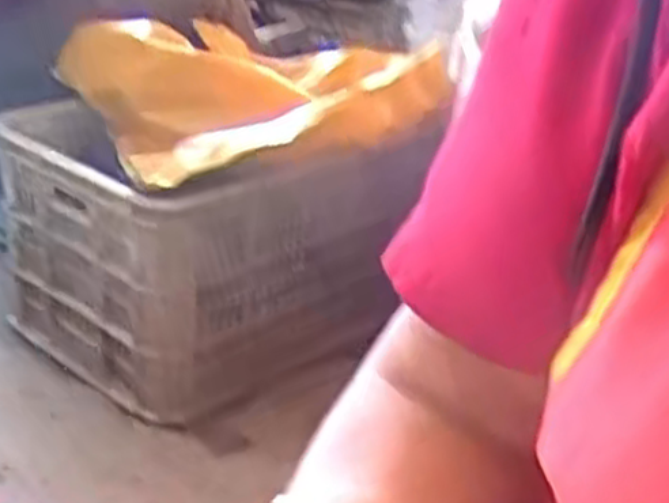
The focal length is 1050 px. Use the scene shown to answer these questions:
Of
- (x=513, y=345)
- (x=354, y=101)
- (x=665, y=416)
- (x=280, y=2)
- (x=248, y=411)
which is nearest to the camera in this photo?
(x=665, y=416)

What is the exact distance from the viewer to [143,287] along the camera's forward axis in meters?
1.162

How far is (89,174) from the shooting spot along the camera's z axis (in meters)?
1.210

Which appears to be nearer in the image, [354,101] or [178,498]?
[354,101]

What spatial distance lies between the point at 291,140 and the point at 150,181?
166 millimetres

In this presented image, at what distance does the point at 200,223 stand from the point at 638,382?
0.917m

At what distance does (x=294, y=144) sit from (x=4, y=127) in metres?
0.411

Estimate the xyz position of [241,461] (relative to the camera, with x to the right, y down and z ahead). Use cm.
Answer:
(-11.4, 25.8, 129.2)

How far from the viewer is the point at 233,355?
1.241 metres

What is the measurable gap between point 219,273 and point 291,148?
0.163 meters

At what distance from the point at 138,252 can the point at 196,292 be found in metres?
0.082

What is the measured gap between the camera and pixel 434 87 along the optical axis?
1243 millimetres

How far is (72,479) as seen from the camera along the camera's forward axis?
1.243 m

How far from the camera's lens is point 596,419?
0.782 ft

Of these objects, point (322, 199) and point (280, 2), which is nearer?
point (322, 199)

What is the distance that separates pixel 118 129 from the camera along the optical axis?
1.332 m

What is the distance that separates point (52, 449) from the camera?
1266 millimetres

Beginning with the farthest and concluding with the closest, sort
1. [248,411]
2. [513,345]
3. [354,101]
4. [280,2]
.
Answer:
1. [280,2]
2. [248,411]
3. [354,101]
4. [513,345]

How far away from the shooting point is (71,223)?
1.297 meters

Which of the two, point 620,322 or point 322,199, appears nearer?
point 620,322

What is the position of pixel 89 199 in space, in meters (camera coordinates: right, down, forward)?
(-0.276, -0.059, 1.191)

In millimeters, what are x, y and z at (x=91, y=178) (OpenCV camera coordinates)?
(-278, -83, 1212)

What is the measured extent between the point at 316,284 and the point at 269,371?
0.121m
